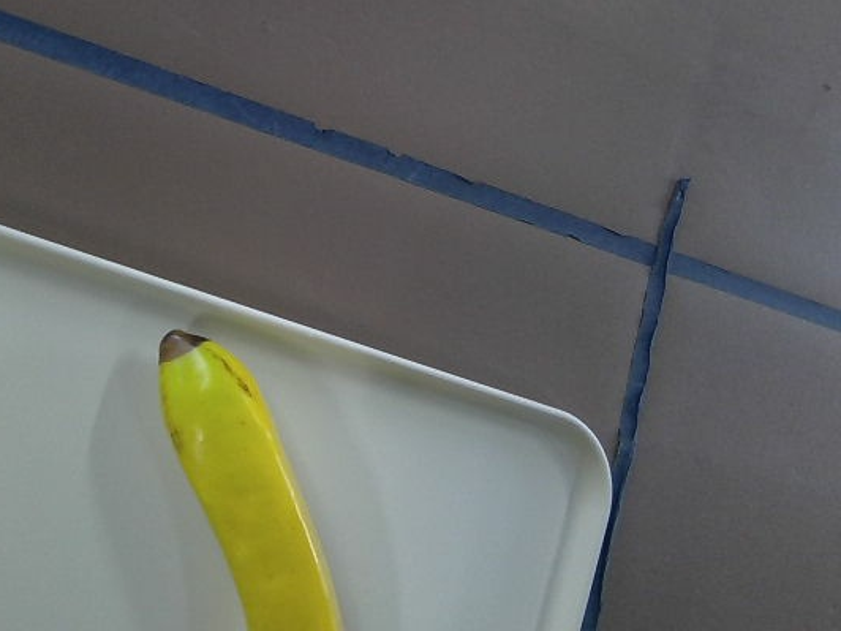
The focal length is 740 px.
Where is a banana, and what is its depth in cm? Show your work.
Pixel: (217, 416)
Edge pixels: (201, 502), (289, 467)
Apparent size = sqrt((289 - 201)^2 + (502 - 467)^2) = 95 px
True size: about 2.9 cm
Depth = focal length * true size / apparent size = 740 * 2.9 / 95 = 22.6 cm
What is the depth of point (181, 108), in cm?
26.0
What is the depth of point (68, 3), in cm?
24.9
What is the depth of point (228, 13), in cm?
26.7
